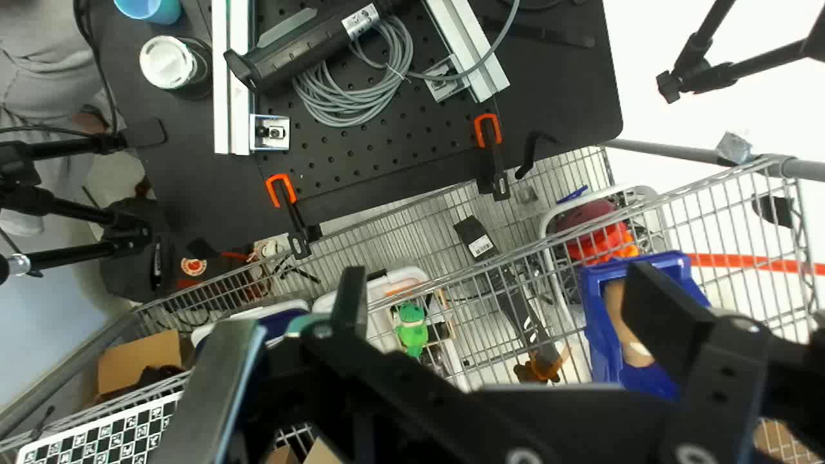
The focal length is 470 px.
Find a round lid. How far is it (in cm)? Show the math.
Pixel: (167, 62)
Edge pixels: (148, 80), (184, 44)
Size in pixels = sqrt((184 - 148)**2 + (80 - 44)**2) = 51 px
True size ~ 5.6 cm
Distance = focal length * true size / size in pixels = 470 * 5.6 / 51 = 51.6 cm
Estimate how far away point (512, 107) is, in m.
0.606
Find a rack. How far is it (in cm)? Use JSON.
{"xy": [405, 231], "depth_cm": 131.1}
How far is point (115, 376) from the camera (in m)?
1.139
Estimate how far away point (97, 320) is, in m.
1.265
